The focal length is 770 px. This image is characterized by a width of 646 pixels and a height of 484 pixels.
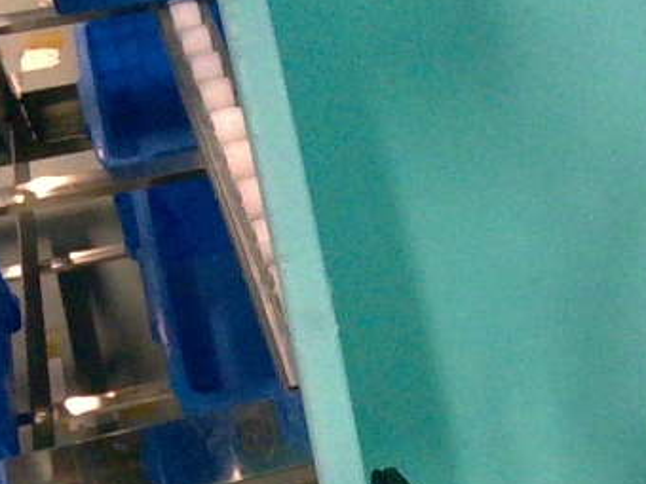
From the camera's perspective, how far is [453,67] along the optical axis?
183 mm

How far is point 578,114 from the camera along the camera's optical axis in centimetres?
18.4

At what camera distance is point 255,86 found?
0.07m

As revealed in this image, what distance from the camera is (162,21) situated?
0.59 metres

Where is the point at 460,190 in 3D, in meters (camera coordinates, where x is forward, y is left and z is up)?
(0.175, -0.030, 0.011)

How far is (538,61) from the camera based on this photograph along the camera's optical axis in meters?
0.19

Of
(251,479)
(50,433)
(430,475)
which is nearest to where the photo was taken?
(430,475)

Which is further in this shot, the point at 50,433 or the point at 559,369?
the point at 50,433

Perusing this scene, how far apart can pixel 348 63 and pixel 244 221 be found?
0.869 feet

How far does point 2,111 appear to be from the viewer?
1037mm

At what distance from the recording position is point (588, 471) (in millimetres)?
163

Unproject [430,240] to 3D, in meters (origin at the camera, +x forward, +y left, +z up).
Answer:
(0.170, -0.023, 0.000)

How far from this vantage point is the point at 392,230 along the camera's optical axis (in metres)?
0.17

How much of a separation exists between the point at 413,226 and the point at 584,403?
54 millimetres

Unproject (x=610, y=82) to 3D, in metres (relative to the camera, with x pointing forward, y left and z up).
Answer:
(0.188, -0.067, 0.037)

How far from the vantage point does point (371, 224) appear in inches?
6.56

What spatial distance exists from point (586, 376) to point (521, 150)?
5.3 cm

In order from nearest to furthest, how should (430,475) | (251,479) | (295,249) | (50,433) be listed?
(295,249) → (430,475) → (251,479) → (50,433)

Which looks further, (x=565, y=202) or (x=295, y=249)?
(x=565, y=202)

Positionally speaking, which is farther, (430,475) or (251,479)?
(251,479)

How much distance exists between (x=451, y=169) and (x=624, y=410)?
0.215 feet

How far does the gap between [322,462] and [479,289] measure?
0.10 metres
